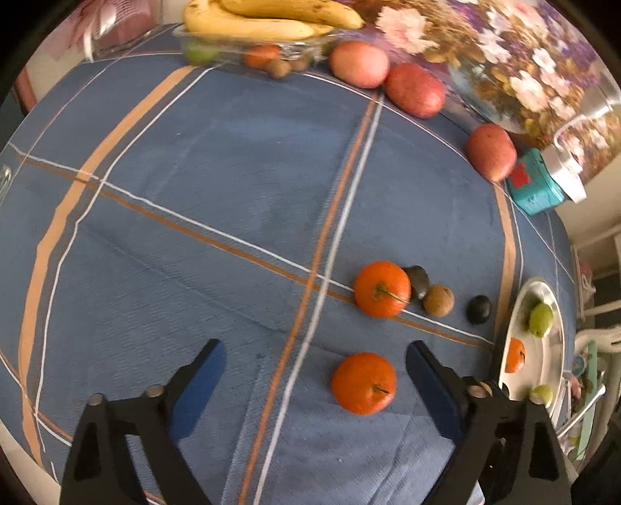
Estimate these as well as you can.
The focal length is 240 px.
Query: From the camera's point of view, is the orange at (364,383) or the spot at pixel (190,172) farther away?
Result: spot at pixel (190,172)
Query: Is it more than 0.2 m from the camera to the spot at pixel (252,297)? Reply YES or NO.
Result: NO
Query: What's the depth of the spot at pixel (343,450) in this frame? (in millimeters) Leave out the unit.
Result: 132
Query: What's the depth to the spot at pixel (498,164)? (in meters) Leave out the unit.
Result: 0.211
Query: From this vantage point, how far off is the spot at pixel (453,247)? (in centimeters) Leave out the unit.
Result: 19.4
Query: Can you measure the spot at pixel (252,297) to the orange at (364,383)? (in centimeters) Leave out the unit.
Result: 8.4
